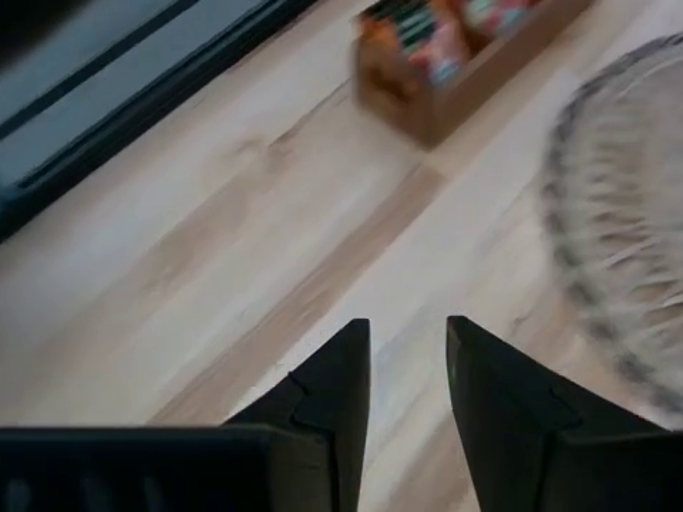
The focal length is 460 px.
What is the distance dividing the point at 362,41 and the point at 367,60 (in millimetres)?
14

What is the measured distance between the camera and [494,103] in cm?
36.2

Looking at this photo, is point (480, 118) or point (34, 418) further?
point (480, 118)

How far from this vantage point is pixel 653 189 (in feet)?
1.003

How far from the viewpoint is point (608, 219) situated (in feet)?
0.986

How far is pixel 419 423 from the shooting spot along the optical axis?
10.29 inches

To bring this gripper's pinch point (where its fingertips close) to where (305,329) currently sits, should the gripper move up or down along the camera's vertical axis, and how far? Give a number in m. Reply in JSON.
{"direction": "down", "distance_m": 0.027}

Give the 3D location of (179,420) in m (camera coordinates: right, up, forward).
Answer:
(-0.096, -0.099, 0.280)

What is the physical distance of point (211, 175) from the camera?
1.194 feet

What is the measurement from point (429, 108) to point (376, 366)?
0.178 m

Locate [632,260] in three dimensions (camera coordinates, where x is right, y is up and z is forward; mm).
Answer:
(188, -3, 285)

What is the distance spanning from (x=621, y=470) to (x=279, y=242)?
296mm

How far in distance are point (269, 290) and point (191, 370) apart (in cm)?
6.9

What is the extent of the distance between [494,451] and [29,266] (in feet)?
1.216

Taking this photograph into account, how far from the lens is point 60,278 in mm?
338

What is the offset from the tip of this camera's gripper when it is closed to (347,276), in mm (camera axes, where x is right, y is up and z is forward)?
(-12, 6, 201)

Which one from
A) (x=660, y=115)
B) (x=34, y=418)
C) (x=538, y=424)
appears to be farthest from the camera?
(x=660, y=115)

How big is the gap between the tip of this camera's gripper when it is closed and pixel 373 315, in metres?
0.187

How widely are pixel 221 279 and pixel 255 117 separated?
0.147 meters

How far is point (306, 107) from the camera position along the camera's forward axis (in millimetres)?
385

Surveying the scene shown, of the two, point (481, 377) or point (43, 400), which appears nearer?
point (481, 377)

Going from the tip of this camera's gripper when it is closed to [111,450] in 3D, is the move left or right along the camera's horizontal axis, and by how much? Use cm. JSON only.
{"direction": "left", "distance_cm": 3.4}

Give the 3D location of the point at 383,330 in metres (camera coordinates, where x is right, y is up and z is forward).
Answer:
(0.027, -0.047, 0.289)

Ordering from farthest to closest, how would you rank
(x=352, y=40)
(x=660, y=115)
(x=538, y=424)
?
(x=352, y=40) → (x=660, y=115) → (x=538, y=424)

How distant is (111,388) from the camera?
0.295 meters

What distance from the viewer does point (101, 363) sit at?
11.97 inches

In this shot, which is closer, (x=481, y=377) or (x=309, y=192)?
(x=481, y=377)
